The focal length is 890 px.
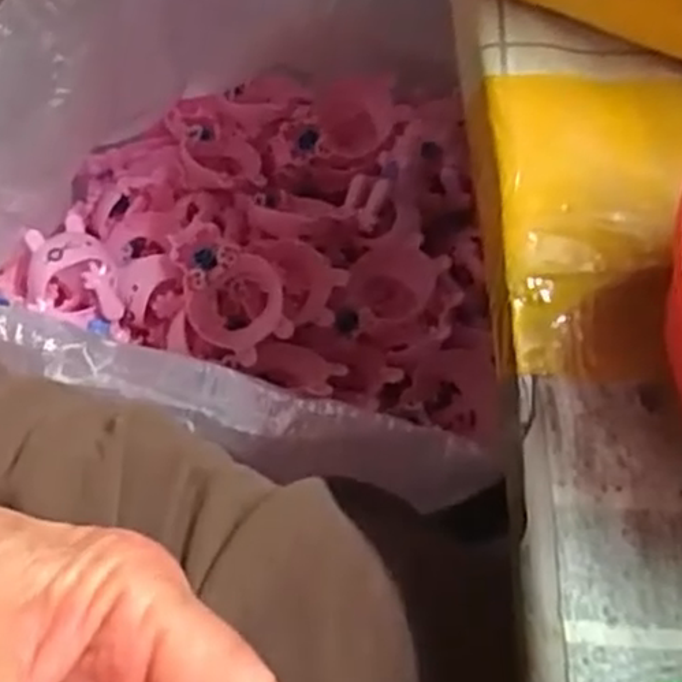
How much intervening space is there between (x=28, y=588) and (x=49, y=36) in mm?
397

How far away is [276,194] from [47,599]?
508mm

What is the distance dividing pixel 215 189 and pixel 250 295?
10.5 cm

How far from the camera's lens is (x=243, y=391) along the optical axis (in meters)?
0.411

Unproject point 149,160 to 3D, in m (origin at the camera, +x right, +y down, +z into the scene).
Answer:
(-0.152, -0.143, 0.685)

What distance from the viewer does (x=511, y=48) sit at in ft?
0.944

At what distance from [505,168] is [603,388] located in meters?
0.070

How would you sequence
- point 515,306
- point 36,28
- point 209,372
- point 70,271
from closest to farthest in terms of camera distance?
point 515,306, point 209,372, point 36,28, point 70,271

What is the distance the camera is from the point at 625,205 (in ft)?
0.860

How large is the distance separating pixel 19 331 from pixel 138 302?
7.49 inches

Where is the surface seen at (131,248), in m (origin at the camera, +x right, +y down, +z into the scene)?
(-0.155, -0.069, 0.642)

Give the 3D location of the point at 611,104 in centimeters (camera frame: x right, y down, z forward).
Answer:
(8.4, -7.4, 28.2)

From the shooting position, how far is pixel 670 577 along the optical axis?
0.742 feet

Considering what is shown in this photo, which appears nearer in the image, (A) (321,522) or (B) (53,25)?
(A) (321,522)

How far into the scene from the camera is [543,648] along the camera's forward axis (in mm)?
218

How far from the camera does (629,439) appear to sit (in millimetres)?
237

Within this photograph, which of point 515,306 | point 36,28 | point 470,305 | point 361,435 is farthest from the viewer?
point 470,305

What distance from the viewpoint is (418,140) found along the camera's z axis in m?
0.633

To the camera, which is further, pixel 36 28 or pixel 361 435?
pixel 36 28

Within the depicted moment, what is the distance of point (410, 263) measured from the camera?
2.007 ft

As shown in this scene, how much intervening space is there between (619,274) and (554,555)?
0.080m

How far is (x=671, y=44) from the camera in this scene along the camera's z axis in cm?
27.8

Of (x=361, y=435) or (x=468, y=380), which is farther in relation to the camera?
(x=468, y=380)
